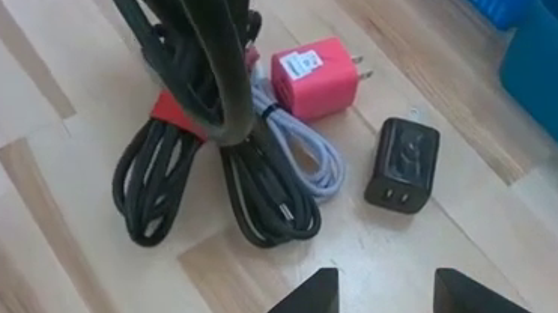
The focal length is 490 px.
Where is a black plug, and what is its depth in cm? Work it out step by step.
Pixel: (402, 163)
Opposite edges: (393, 209), (416, 122)
Apparent span = √((416 - 393)² + (209 - 122)²) = 90 px
Physical span ≈ 4.7 cm
Depth = focal length × physical span / apparent span = 490 × 4.7 / 90 = 25.6 cm
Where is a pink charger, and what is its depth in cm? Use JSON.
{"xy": [315, 79], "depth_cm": 25.9}
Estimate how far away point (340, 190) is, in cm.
27.1
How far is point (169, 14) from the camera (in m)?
0.223
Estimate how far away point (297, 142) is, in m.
0.277
